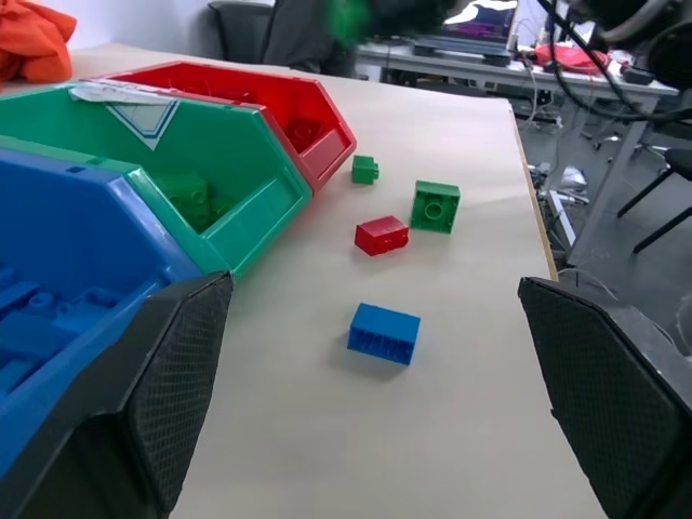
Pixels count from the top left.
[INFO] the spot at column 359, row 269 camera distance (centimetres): 26.8
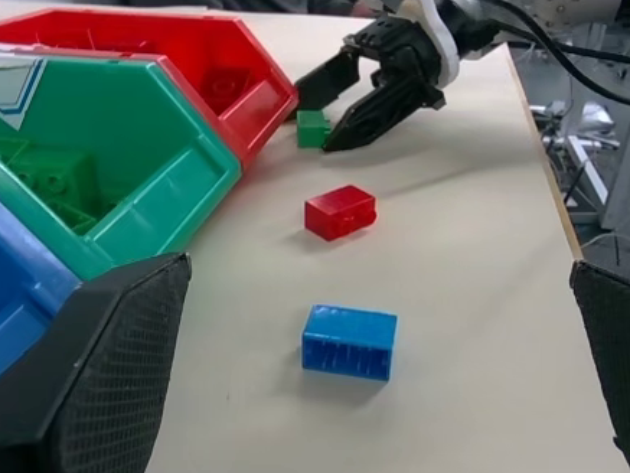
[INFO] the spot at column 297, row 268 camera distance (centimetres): 25.9
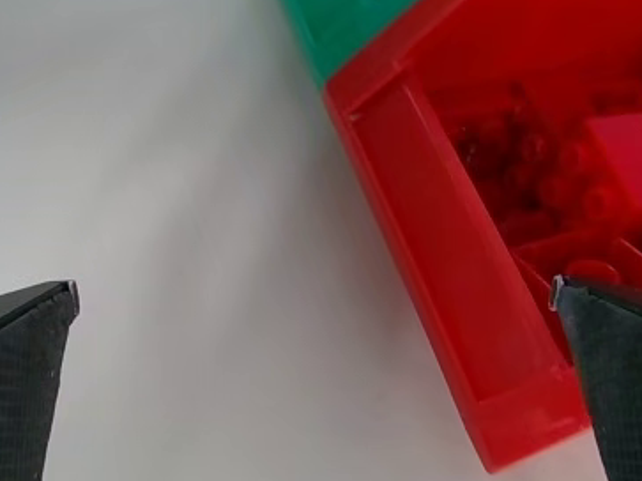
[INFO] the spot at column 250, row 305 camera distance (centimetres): 20.7
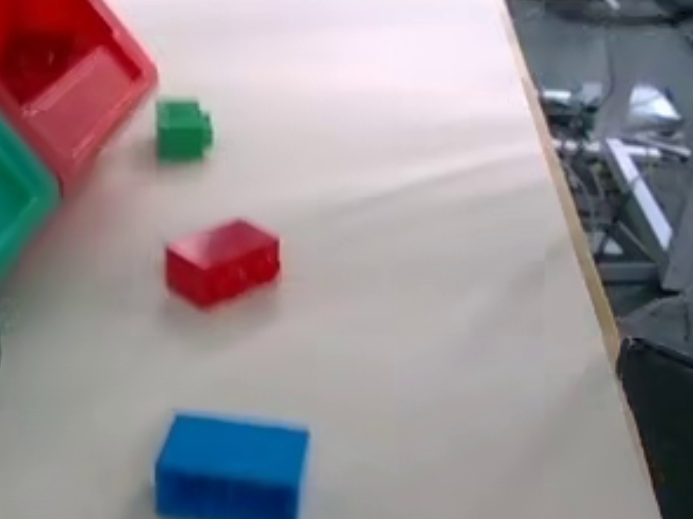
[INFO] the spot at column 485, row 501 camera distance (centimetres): 21.1
